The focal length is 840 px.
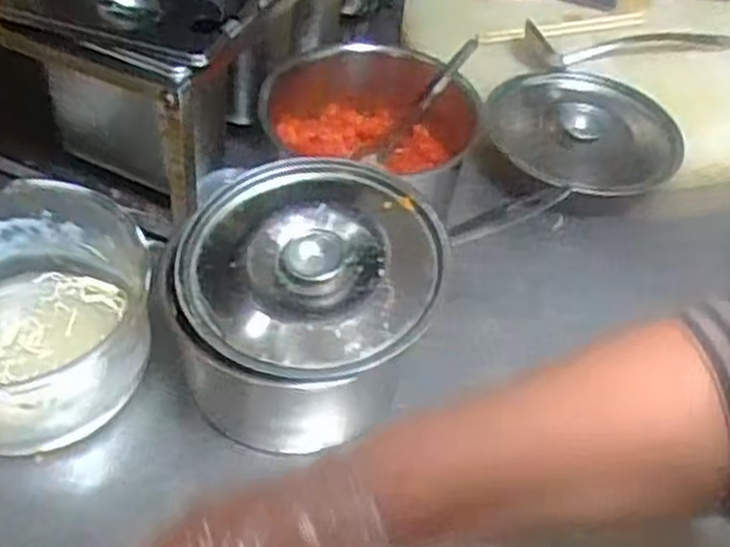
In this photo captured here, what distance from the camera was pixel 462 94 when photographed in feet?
2.351

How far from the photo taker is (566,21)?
0.928 metres

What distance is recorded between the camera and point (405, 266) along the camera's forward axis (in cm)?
54.5

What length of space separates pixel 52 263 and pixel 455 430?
0.407m

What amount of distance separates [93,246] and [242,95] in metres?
0.198

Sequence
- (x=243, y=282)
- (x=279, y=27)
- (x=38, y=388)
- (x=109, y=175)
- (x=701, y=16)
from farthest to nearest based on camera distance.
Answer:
(x=701, y=16) → (x=279, y=27) → (x=109, y=175) → (x=243, y=282) → (x=38, y=388)

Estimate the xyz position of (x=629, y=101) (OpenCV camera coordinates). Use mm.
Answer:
(252, -165, 819)

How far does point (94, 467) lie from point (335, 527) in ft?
1.035

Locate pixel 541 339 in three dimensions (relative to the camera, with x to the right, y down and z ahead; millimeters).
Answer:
(136, 51, 661)

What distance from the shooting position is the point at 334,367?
50.1 centimetres

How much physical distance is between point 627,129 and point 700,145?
0.064m

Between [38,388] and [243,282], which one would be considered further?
[243,282]

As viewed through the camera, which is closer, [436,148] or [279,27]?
[436,148]

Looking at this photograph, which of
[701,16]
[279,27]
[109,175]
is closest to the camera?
[109,175]

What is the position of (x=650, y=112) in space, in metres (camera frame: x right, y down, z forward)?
(0.268, -0.152, 0.805)

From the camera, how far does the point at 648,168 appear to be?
2.465 ft

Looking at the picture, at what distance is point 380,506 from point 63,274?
411 millimetres

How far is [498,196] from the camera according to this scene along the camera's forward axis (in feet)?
2.376

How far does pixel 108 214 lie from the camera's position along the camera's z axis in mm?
587

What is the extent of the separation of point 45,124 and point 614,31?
591mm

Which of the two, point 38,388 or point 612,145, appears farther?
point 612,145

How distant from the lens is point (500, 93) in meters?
0.819

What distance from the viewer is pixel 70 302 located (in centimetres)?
62.6
